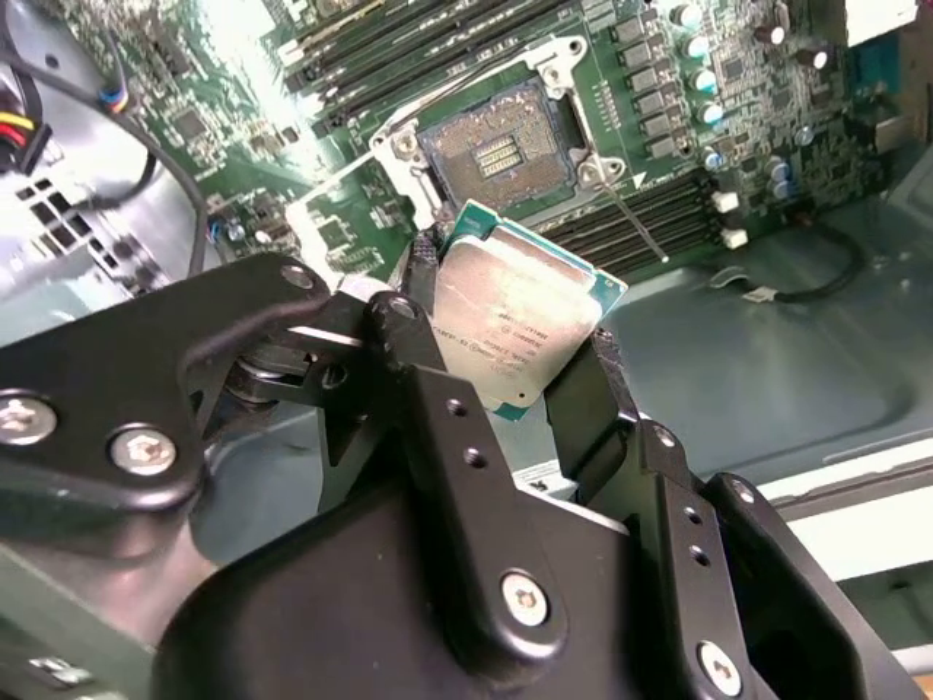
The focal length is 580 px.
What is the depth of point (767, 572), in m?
0.098
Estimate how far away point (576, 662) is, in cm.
6.6
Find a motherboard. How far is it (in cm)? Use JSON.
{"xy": [338, 127], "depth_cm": 25.9}
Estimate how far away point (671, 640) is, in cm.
6.9
